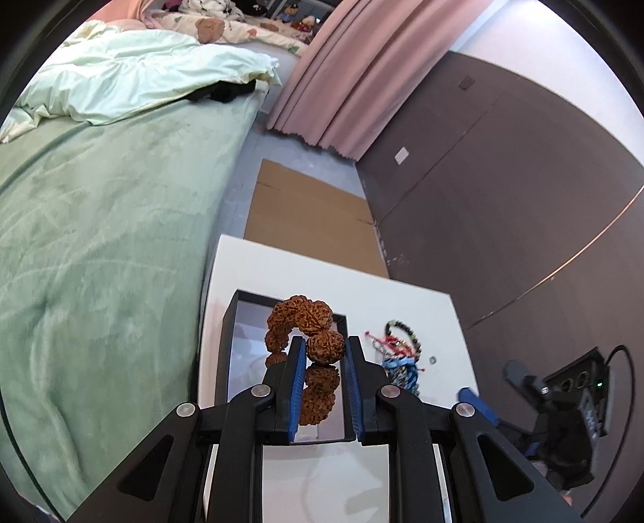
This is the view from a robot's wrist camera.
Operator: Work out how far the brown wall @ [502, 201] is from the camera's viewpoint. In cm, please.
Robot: 69.7 centimetres
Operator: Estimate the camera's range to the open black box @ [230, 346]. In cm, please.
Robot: 16.5 centimetres
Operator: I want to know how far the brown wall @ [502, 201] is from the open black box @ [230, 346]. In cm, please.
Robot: 95.4 centimetres
